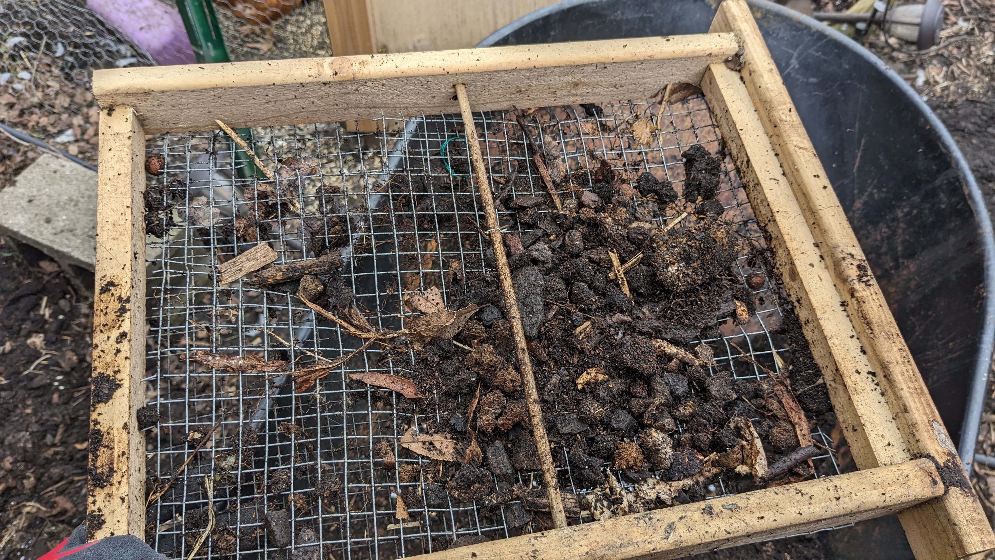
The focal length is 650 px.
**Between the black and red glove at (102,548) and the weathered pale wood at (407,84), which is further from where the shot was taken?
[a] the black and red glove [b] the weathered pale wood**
[b]

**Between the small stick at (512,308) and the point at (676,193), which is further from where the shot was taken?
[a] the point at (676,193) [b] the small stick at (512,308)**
[a]

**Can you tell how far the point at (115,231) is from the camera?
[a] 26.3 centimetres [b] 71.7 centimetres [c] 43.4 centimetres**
[c]

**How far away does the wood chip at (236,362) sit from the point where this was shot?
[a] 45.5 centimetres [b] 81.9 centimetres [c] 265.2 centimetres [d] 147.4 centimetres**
[a]

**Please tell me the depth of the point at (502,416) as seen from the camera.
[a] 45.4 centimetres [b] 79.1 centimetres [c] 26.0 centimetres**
[a]

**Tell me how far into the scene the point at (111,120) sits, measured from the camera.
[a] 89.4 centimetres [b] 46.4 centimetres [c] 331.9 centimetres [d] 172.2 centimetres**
[b]

